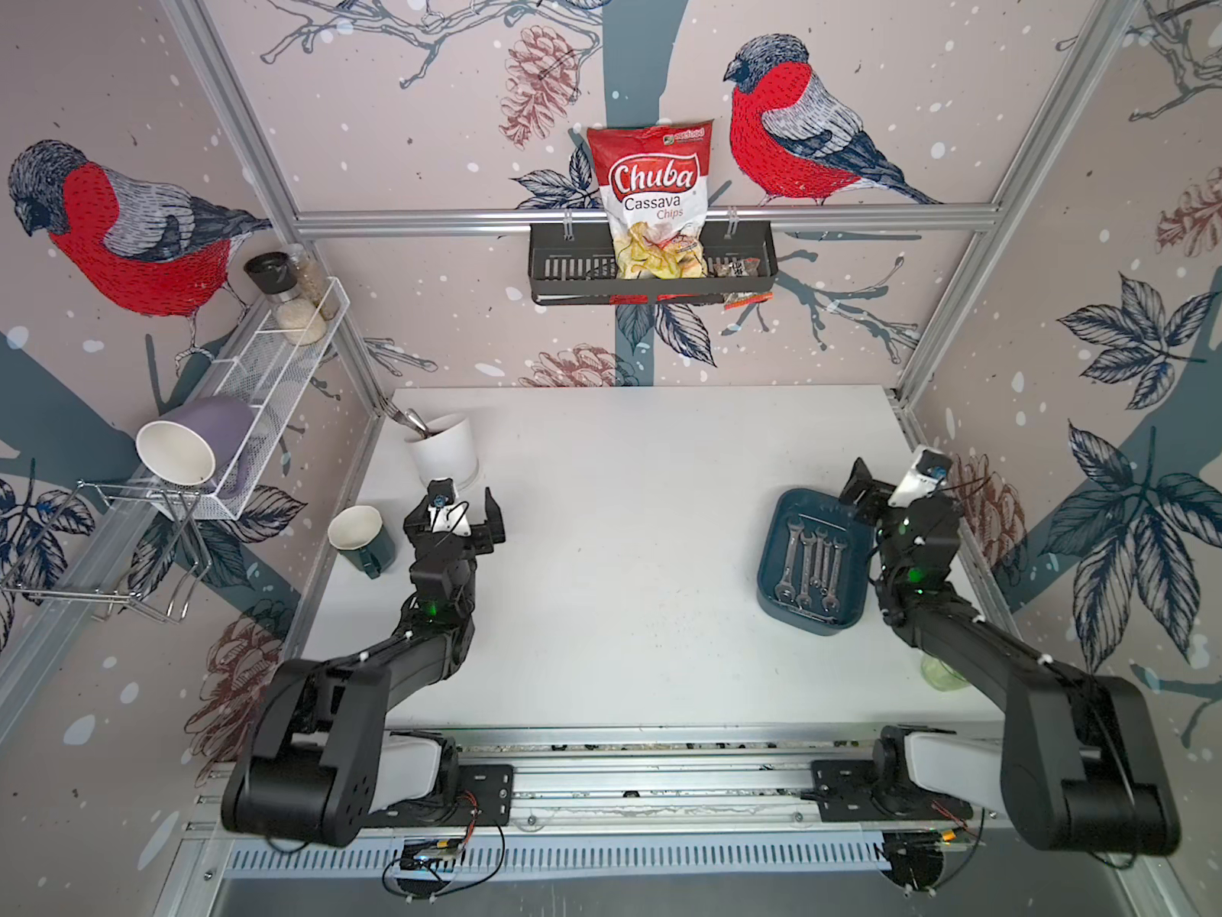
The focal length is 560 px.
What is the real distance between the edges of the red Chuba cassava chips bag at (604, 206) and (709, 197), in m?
0.160
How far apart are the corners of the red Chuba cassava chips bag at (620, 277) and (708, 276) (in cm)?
14.1
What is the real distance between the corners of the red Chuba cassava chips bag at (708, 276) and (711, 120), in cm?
21.9
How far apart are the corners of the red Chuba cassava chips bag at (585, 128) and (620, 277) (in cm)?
21.5
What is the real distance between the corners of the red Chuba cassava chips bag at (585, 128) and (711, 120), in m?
0.183
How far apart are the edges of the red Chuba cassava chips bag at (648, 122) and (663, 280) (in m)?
0.222
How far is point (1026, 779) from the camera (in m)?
0.437
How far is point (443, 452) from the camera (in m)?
0.986
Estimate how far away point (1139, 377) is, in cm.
72.0
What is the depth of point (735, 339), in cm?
120.0
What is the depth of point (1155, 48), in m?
0.688
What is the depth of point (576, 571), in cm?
98.5
